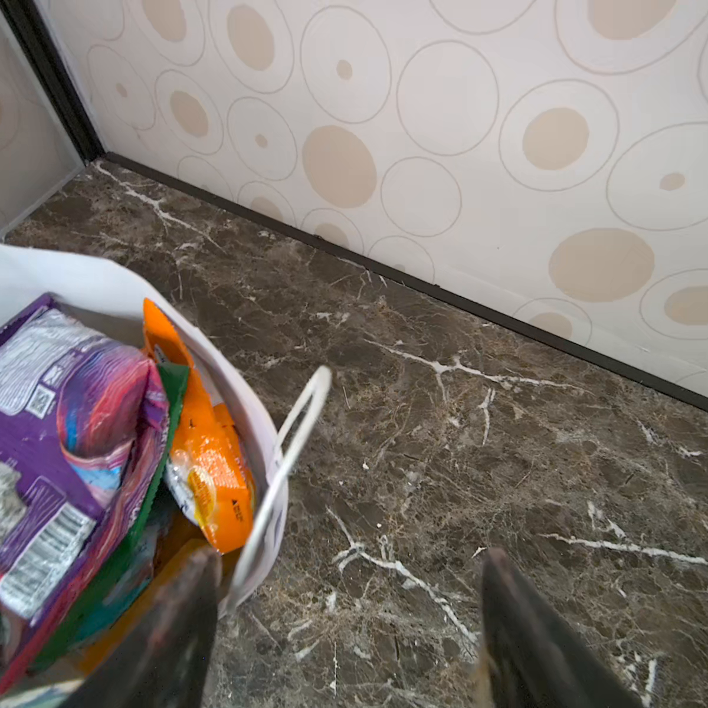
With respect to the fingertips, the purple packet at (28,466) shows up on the left side of the frame.
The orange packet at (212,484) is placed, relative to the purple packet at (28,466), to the right in this shot.
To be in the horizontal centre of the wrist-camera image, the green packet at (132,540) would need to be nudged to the right.
